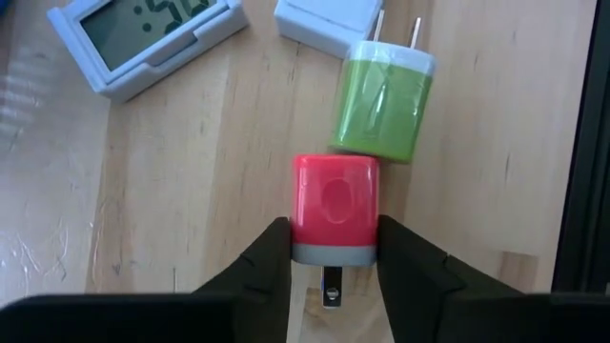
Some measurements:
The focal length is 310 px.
how far away is the spot at pixel (318, 239) from the camera in this shot
I need it in centimeters.
9.0
Which is the more distant of the spot at pixel (376, 104) and the spot at pixel (431, 90)?
spot at pixel (431, 90)
nearer the camera? the spot at pixel (482, 261) or the spot at pixel (449, 275)
spot at pixel (449, 275)
Estimate how far from the lens the spot at pixel (363, 278) is. I need it in centimeters.
12.4
Checking: how far is the spot at pixel (257, 14) from my camera right now in centimeters?
12.1
